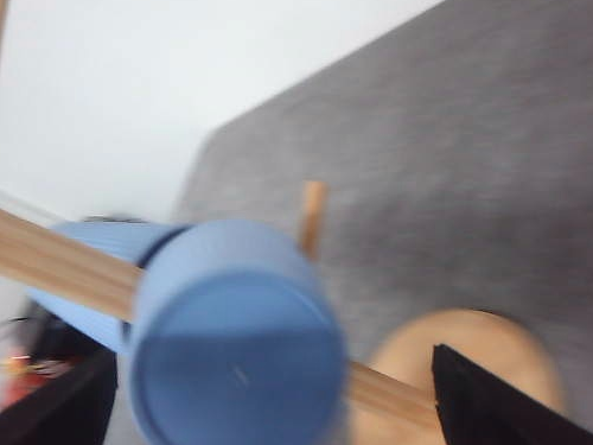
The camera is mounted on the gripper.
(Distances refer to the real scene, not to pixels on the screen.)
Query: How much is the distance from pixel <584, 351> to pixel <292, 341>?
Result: 241 mm
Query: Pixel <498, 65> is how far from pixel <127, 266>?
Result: 363 mm
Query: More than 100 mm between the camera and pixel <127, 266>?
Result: Yes
